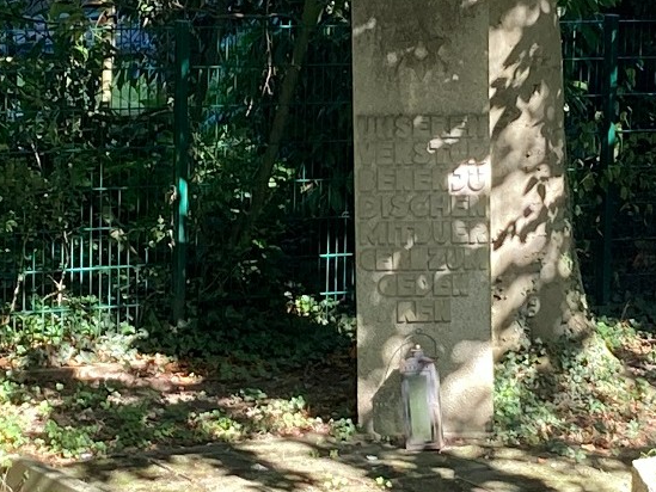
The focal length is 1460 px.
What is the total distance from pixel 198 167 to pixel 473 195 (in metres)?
2.74

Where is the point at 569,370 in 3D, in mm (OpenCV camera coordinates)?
(1411, 730, 8528)

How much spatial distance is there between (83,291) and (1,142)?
3.77 feet

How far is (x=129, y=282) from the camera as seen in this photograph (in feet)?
32.8

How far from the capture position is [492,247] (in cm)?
859

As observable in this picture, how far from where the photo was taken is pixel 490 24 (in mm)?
8448

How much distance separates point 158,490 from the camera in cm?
699

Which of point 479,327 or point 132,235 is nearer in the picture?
point 479,327

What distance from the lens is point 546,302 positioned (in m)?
8.66

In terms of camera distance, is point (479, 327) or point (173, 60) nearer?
point (479, 327)

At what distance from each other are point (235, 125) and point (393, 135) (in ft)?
8.02

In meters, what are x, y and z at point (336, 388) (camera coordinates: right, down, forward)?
(0.05, 0.88, 9.06)

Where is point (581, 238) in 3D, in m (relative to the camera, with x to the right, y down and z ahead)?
(1.87, -0.06, 10.74)

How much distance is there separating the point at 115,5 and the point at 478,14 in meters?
3.63

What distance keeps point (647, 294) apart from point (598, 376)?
2.56 m

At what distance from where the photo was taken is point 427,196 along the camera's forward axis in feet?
26.2

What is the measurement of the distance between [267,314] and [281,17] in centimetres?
208

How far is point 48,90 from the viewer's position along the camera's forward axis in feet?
31.7

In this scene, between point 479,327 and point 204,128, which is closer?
point 479,327

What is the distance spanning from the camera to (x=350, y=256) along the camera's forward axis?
1047 cm

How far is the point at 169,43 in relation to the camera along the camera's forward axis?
390 inches
